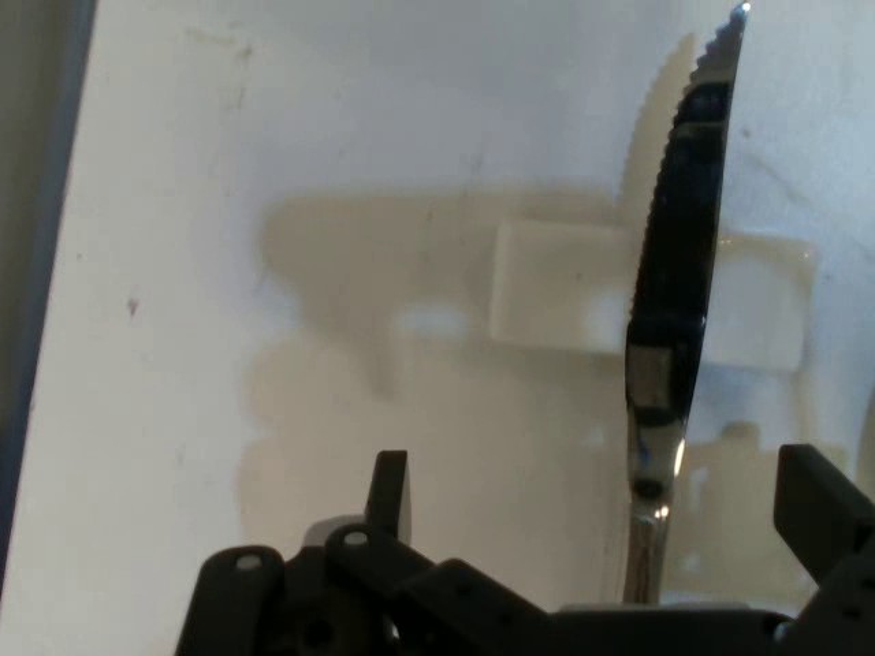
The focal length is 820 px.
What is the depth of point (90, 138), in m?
0.237
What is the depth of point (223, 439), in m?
0.243
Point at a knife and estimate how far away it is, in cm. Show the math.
Position in the image: (669, 315)
Edge pixels: (634, 293), (708, 304)
Size in the image = √((708 − 634)² + (304 − 293)²) = 75 px
Actual size ≈ 1.7 cm
Depth = focal length × actual size / size in the image = 820 × 1.7 / 75 = 18.6 cm
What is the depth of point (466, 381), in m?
0.227
